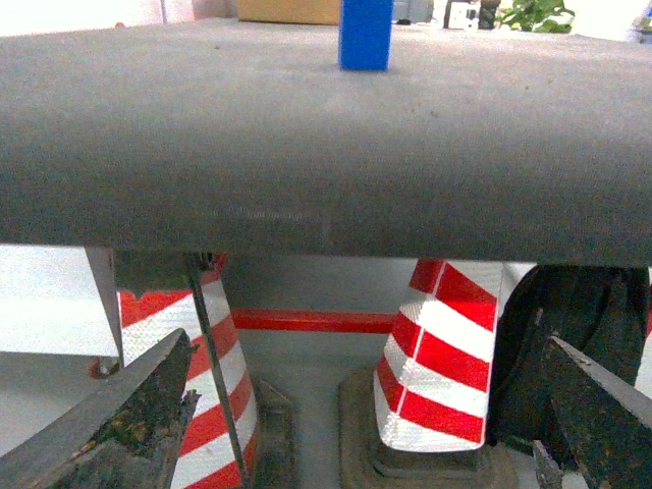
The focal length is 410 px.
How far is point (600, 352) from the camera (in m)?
0.78
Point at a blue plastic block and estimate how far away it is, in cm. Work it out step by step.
Location: (366, 35)
Opposite edges: (339, 33), (391, 36)
Size in pixels = sqrt((391 - 339)**2 + (36 - 33)**2) = 52 px
True size ~ 4.7 cm
Distance from the camera = focal length * true size / size in pixels = 410 * 4.7 / 52 = 37.1 cm
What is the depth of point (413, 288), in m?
0.73
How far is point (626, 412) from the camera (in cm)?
7.4
